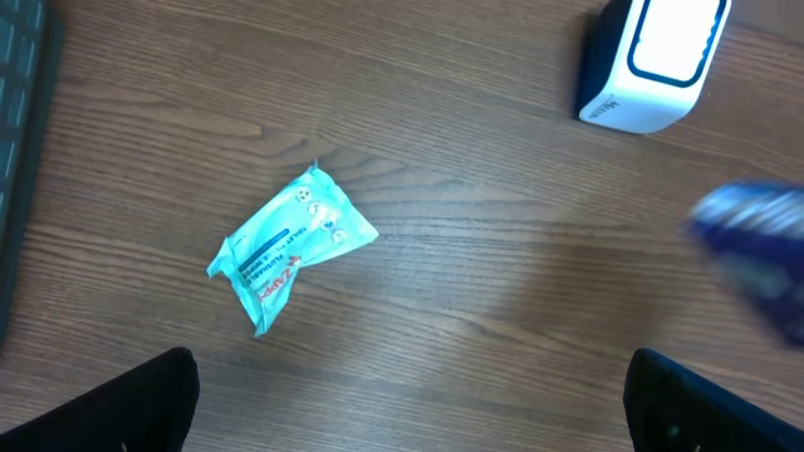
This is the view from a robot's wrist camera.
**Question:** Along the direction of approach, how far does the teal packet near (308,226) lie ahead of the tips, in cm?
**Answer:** About 22.4 cm.

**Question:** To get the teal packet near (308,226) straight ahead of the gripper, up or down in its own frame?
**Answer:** Down.

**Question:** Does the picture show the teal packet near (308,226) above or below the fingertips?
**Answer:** Above.

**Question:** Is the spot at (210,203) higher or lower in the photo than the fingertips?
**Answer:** Higher.

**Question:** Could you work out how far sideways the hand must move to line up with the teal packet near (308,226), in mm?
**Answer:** Left: 76 mm.

